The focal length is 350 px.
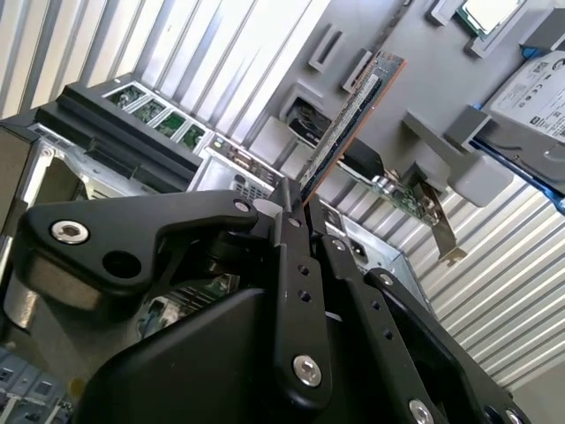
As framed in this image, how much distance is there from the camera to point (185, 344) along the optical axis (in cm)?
6.4

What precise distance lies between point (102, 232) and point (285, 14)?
0.940ft

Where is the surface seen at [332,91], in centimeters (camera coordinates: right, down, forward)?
(4.7, -11.1, 32.4)

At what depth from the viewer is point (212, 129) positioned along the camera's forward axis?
13.58 inches

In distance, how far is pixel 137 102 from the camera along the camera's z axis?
0.941 feet

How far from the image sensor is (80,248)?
0.212 ft

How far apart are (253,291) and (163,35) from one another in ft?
0.971

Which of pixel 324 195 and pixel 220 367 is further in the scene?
pixel 324 195

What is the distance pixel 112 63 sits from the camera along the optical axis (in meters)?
0.316

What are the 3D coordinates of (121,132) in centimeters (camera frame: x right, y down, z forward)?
(-9.7, -4.7, 21.0)

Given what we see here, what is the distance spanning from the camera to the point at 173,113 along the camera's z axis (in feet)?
1.023

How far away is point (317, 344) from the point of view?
7.0 centimetres

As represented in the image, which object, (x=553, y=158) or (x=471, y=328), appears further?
(x=471, y=328)

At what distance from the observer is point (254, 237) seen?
0.106m

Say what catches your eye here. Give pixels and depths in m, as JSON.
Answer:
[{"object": "ram", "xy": [349, 119], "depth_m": 0.132}, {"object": "hard drive", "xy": [533, 87], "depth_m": 0.281}]

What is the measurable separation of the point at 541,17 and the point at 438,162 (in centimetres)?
14.3

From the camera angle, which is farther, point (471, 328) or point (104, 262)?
point (471, 328)

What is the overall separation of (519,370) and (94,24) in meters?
0.696
